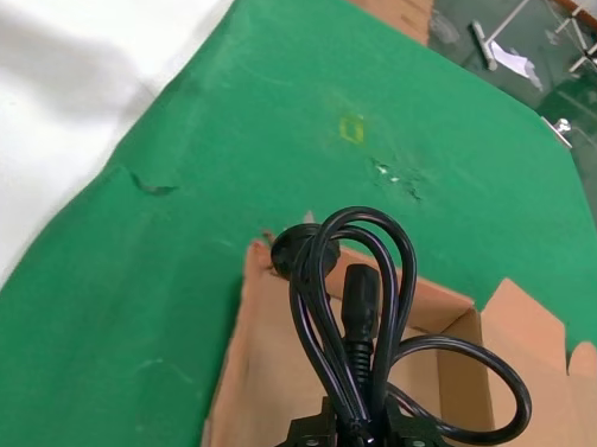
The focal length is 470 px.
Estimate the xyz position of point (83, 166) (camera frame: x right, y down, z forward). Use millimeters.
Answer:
(-167, -44, 374)

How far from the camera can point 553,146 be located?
785mm

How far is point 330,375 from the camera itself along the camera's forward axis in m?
0.141

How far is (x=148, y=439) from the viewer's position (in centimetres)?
28.1

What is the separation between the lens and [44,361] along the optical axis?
281mm

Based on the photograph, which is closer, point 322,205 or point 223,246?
point 223,246

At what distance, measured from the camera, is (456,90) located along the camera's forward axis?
732 mm

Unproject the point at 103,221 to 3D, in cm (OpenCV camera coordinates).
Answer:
(-13.7, -0.1, 33.8)

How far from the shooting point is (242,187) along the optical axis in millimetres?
427

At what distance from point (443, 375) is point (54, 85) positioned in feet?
1.364

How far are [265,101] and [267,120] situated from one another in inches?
1.11

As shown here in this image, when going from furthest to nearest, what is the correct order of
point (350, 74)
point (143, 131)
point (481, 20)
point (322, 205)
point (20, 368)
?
point (481, 20), point (350, 74), point (322, 205), point (143, 131), point (20, 368)

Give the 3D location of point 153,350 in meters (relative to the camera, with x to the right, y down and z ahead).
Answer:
(-0.096, 0.085, 0.312)

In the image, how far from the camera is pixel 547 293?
1.778 ft

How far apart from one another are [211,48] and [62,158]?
0.631ft

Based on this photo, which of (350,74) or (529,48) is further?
(529,48)

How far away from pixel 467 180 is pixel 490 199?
0.041m

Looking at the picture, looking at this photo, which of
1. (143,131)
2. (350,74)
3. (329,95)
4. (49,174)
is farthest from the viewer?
(350,74)

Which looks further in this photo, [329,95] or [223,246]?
[329,95]

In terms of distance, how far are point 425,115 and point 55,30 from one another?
1.468 feet

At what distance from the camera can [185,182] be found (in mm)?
398

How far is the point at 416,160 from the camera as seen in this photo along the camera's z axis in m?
0.574

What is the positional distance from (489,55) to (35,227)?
3.330 meters
